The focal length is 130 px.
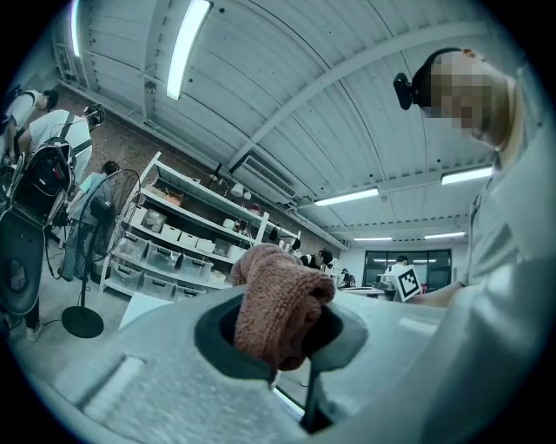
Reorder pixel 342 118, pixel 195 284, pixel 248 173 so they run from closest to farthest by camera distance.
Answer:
pixel 342 118, pixel 195 284, pixel 248 173

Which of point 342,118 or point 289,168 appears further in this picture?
point 289,168

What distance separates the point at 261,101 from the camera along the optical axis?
1.345m

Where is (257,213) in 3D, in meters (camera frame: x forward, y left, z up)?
(2.380, 0.383, 0.084)

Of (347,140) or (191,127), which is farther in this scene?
(191,127)

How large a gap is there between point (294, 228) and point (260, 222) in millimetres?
1684

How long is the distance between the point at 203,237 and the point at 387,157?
3.355 m

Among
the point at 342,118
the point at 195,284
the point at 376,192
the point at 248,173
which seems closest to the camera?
the point at 342,118

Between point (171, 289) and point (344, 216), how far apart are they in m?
4.293

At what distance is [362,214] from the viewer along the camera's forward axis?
3.292 metres

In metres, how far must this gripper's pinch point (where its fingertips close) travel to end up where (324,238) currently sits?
5.271

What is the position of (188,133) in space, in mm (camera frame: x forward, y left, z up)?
(2058, 1823, 1710)

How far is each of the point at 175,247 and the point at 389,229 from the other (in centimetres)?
514.1

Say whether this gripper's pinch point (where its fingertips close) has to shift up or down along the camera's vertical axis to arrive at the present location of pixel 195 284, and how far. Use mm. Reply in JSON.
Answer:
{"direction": "down", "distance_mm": 854}

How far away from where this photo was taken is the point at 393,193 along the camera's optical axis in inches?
85.68

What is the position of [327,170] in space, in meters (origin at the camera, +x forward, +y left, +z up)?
(2.262, -0.900, 0.891)

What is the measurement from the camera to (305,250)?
13.722 feet

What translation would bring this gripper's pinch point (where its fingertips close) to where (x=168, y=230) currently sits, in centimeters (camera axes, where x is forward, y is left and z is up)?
(128.5, 143.2, -10.2)

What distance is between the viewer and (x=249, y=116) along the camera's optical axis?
5.195 ft

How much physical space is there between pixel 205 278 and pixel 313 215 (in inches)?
139.27

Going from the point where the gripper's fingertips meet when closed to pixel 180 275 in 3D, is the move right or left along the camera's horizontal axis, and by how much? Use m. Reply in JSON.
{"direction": "left", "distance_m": 1.325}

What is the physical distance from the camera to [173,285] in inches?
53.94

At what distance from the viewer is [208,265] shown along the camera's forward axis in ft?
5.453

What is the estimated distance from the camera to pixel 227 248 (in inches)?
77.56

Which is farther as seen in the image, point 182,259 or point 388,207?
point 388,207

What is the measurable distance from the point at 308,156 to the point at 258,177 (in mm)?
1018

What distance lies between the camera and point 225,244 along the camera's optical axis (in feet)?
6.355
